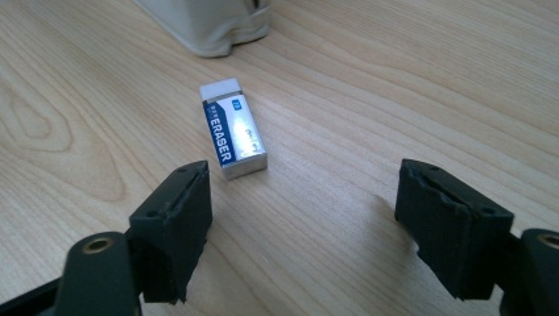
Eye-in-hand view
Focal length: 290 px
Q: How far is point (427,54) away from the eraser located at (234,136)? In inches, please. No need to be exact.
A: I get 4 inches.
Q: Depth of point (189,40) minus depth of point (177,237)? In inches, please. No need to be exact.
A: It's 3 inches farther away.
Q: Tell me how far into the scene point (194,211) sits, measured from the camera. In inches, please. No need to be exact.
A: It's 3 inches away.
Q: Between point (533,240) and point (194,211), how far is it? In inches, please. No need to be exact.
A: Around 3 inches, point to point.
Q: Not the pixel distance, the real one: how far is point (302,198) from point (189,40)? In inches, please. No need to be exact.
A: Looks like 4 inches.
Q: What is the direct line distance between point (177,237) and point (20,116)? In inches, please. No need to be exact.
A: Roughly 5 inches in a straight line.
Q: Determine whether point (20,116) or the eraser located at (234,136) is closer to the camera.
A: the eraser located at (234,136)
